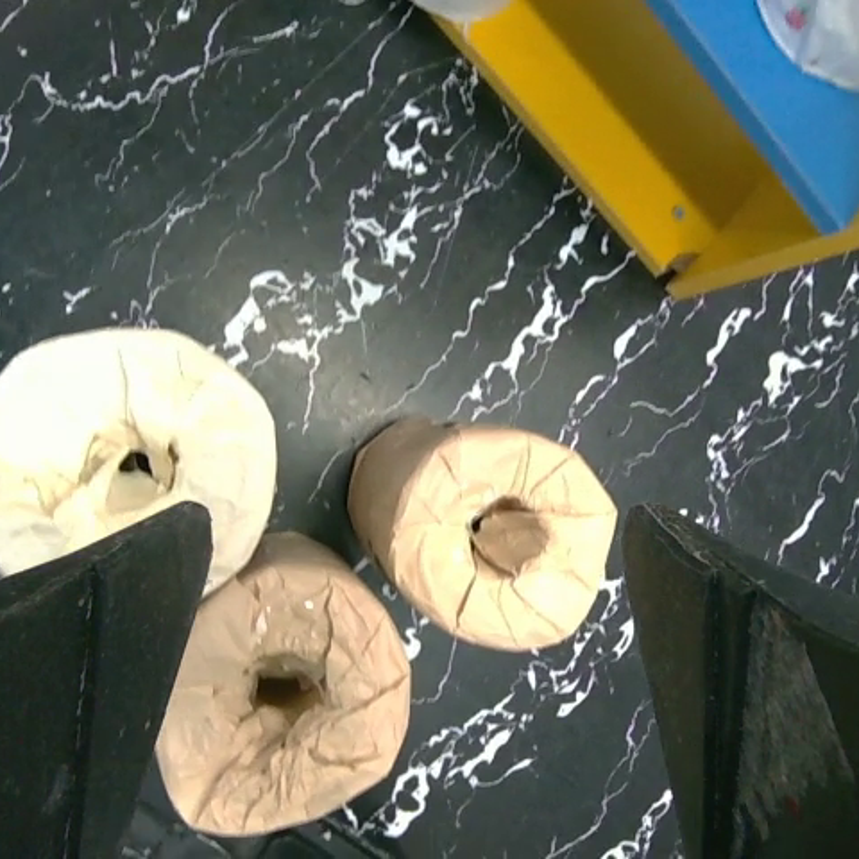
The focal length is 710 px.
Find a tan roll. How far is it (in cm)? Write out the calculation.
Location: (430, 482)
Endpoints: (452, 632), (501, 427)
Apparent span = sqrt((501 - 452)**2 + (632 - 427)**2) = 211 px
Actual span ~ 9.1 cm
Depth = focal length * actual span / apparent span = 710 * 9.1 / 211 = 30.6 cm
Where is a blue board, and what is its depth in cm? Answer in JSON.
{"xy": [833, 142], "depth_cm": 33.2}
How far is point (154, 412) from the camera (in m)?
0.265
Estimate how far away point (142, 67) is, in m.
0.368
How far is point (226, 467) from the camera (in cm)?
27.4
